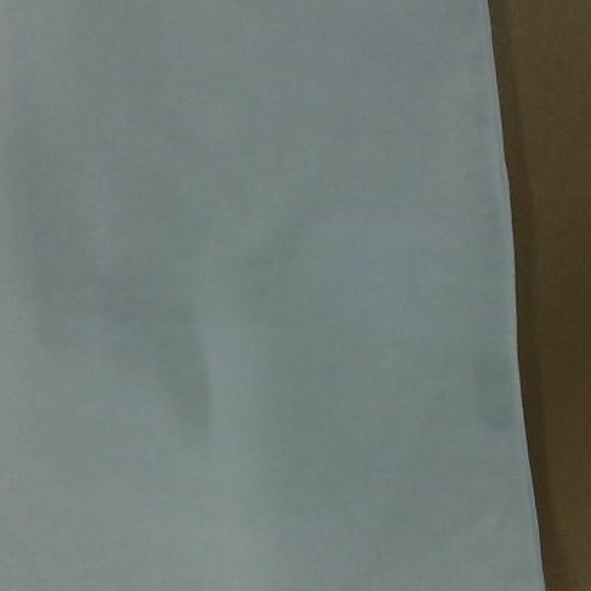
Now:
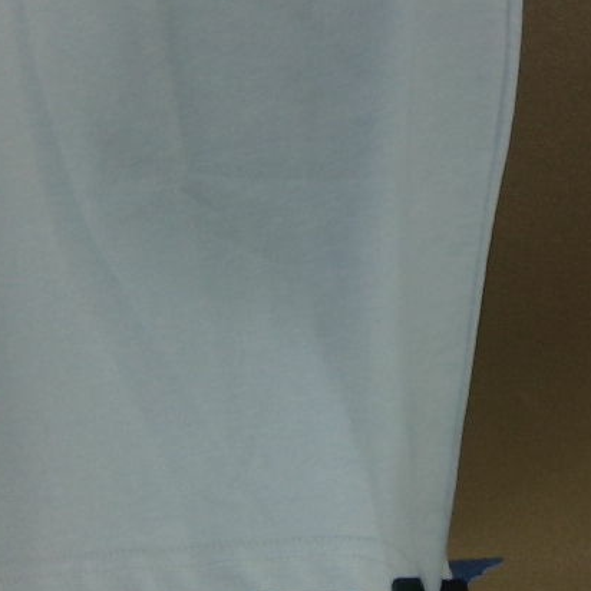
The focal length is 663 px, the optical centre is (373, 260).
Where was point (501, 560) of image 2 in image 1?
out of view
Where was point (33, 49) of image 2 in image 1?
out of view
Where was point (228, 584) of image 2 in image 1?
out of view
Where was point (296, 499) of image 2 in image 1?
out of view
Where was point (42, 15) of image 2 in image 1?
out of view
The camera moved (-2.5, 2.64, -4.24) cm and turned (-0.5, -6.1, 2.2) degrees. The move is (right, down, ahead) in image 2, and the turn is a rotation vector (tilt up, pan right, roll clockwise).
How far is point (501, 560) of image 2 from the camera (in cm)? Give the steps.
Same point in image 1: out of view, so can't triangulate
Estimated depth: about 22.1 cm
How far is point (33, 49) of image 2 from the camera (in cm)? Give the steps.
Same point in image 1: out of view, so can't triangulate
Estimated depth: about 23.9 cm
